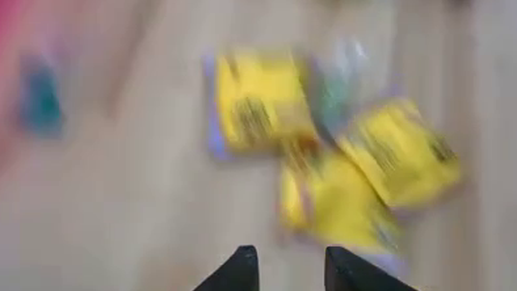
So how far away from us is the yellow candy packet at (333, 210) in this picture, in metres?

Roughly 0.255 m.

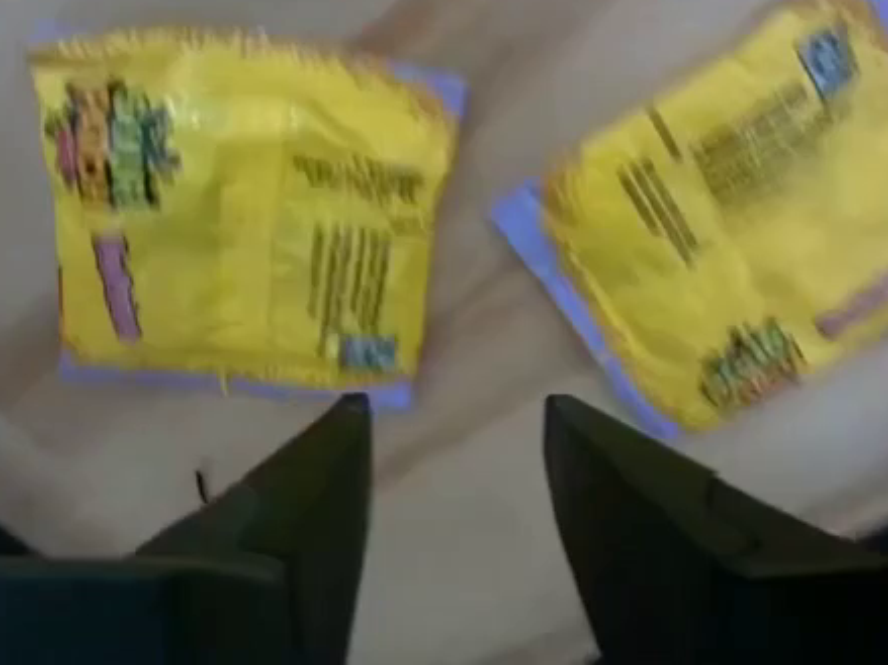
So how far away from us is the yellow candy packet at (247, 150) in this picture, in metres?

Roughly 0.123 m.

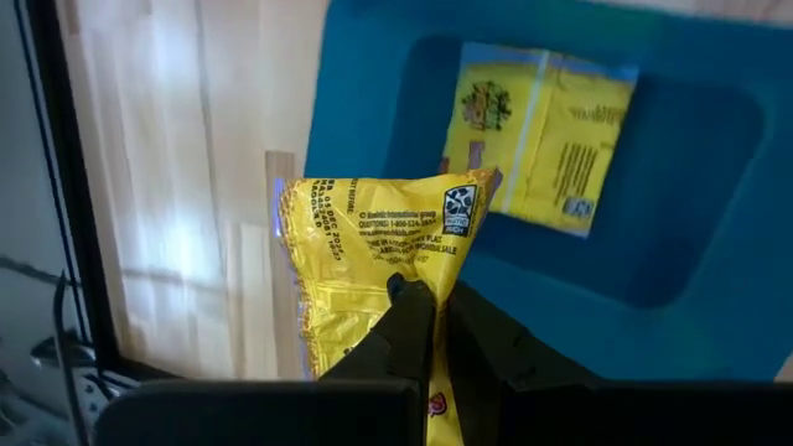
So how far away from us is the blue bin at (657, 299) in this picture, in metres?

Roughly 0.196 m.

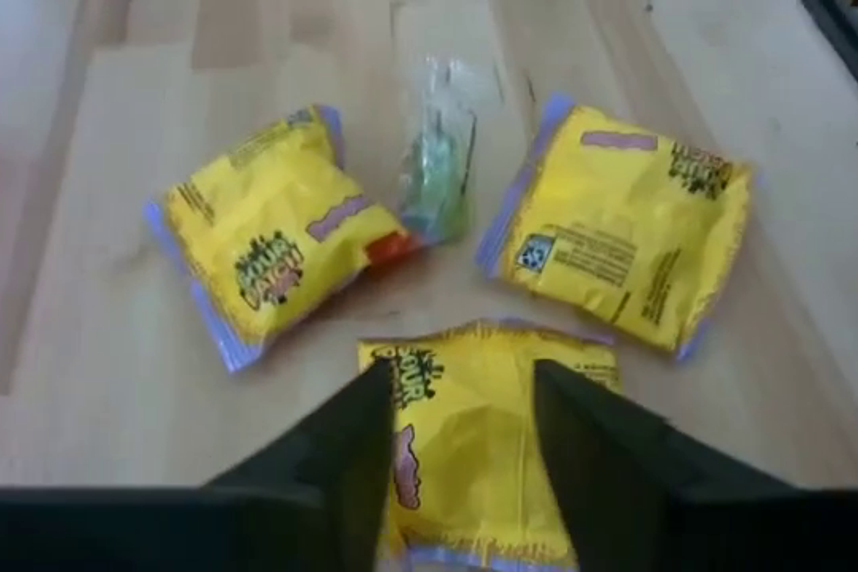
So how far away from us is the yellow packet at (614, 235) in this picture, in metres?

Roughly 0.160 m.

